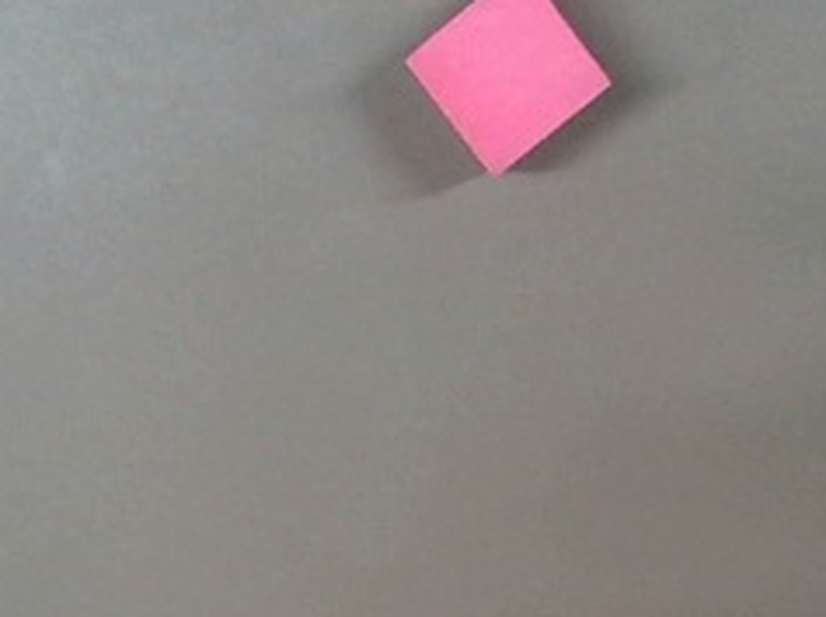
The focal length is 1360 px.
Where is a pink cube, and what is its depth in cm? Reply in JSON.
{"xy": [507, 67], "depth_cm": 53.9}
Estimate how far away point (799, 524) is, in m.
0.63
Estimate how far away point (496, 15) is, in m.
0.53
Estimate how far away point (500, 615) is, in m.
0.65
